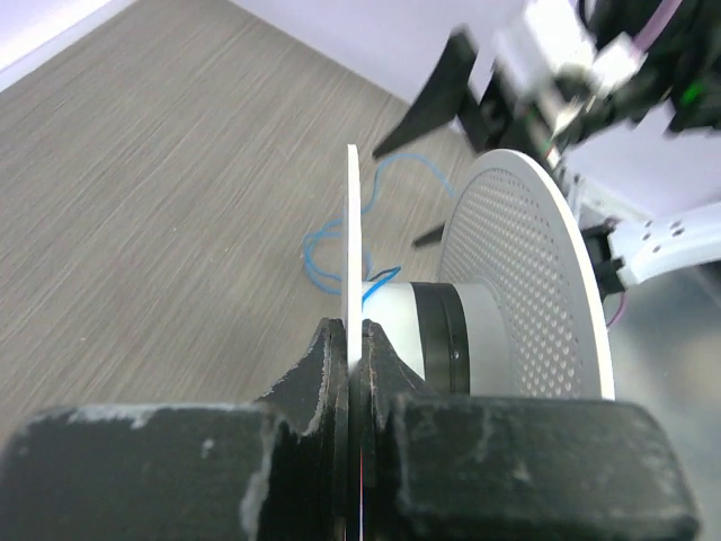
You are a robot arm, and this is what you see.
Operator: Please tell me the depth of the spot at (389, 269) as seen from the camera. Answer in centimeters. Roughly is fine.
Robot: About 59 centimeters.
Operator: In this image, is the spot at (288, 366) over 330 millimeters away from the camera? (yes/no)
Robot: yes
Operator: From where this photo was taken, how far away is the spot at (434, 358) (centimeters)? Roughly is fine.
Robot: 17 centimeters or so.
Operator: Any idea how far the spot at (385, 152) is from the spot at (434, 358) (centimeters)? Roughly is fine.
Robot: Roughly 24 centimeters.
